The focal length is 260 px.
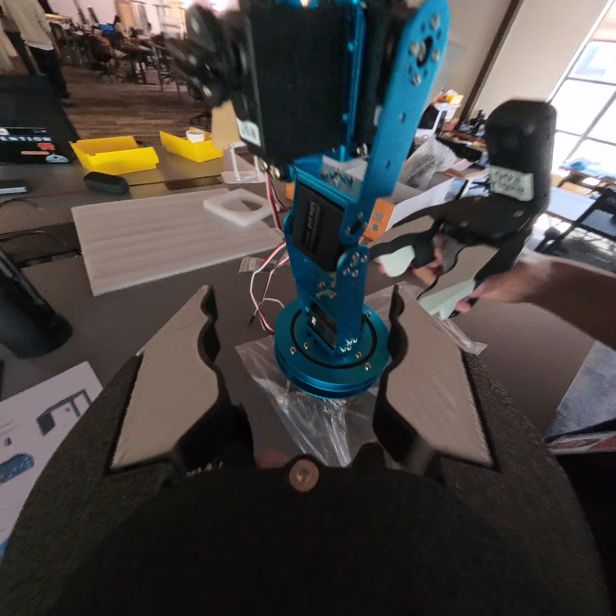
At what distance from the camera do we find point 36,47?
3289 millimetres

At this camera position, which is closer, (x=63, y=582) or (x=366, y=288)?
(x=63, y=582)

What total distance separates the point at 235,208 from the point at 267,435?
48.5 cm

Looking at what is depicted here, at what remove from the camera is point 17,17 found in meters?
2.93

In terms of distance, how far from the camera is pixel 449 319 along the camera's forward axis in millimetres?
409

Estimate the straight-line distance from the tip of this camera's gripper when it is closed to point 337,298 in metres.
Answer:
0.04

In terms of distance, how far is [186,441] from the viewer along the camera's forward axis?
0.06 metres

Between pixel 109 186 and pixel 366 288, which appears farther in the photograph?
pixel 109 186

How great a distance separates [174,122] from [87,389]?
6.39m

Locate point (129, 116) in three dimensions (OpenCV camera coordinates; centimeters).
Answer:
(-332.5, -355.1, 480.4)

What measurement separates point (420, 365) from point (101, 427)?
9.0cm

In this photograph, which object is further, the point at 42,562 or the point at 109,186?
the point at 109,186

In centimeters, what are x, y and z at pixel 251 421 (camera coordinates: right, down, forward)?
(-5.8, 11.7, 26.6)

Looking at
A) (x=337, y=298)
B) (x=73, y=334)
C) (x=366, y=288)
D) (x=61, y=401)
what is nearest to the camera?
(x=337, y=298)

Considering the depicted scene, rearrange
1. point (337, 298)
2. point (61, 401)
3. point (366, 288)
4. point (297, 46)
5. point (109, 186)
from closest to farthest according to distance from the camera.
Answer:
point (297, 46) → point (337, 298) → point (61, 401) → point (366, 288) → point (109, 186)

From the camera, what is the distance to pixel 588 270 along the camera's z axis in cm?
27.0

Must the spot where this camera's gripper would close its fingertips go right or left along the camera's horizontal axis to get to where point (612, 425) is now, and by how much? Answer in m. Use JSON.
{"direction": "right", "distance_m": 0.344}

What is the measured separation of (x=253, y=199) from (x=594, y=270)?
579mm

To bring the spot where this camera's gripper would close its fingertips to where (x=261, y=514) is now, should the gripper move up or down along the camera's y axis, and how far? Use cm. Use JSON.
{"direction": "down", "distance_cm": 5.1}

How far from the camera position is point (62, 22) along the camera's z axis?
16.046 feet

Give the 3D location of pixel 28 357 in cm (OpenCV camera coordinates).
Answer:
(-30.7, 5.5, 28.4)

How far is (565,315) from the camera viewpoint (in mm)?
293

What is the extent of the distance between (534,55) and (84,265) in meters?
7.02

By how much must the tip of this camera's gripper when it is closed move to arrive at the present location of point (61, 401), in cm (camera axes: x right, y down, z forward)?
(-24.5, 10.7, 10.4)

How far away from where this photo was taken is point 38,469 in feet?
0.71

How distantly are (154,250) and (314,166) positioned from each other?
39.1cm

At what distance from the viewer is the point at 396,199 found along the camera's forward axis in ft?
2.10
